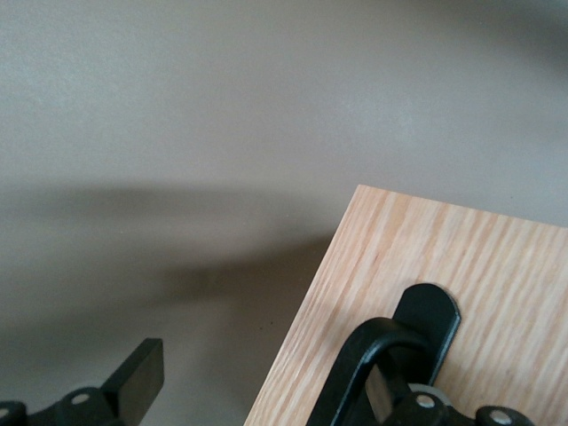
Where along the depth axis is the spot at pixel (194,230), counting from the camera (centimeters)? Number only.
33.9
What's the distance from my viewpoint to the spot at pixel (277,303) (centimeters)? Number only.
40.7
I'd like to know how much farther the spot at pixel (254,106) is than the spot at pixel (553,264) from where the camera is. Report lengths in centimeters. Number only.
20.4
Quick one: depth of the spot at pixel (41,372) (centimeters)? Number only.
30.3
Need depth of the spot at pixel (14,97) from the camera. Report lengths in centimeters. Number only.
25.2
